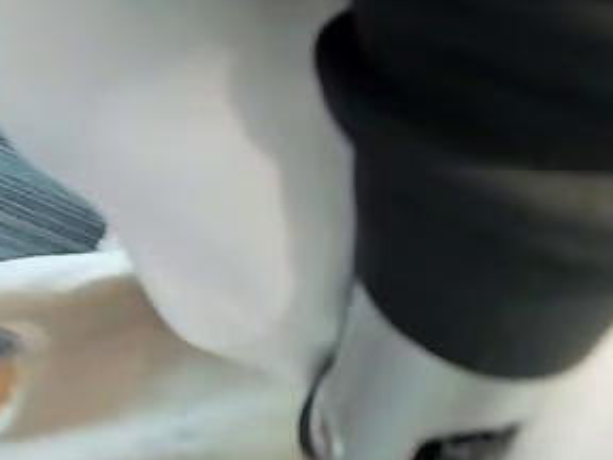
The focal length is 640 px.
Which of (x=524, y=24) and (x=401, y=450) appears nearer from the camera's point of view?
(x=524, y=24)

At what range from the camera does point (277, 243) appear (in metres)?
0.104

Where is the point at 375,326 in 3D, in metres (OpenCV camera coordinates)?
(0.010, 0.014, 0.097)

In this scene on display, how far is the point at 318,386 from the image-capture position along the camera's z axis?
119mm

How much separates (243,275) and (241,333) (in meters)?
0.014

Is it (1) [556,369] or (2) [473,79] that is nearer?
(2) [473,79]

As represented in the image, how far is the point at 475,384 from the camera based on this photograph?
0.313 ft

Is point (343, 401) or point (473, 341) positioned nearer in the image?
point (473, 341)

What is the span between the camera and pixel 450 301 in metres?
0.086

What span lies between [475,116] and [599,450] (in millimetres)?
73

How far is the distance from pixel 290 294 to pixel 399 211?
0.036 metres

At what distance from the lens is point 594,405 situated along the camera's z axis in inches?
4.51

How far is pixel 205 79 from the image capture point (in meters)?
0.087

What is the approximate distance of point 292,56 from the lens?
3.28 inches

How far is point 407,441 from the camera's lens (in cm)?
10.6

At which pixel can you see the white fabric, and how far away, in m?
(150, 96), 0.090 m

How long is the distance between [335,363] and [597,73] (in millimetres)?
65

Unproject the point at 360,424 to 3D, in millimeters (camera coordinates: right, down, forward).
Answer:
(9, 31, 110)
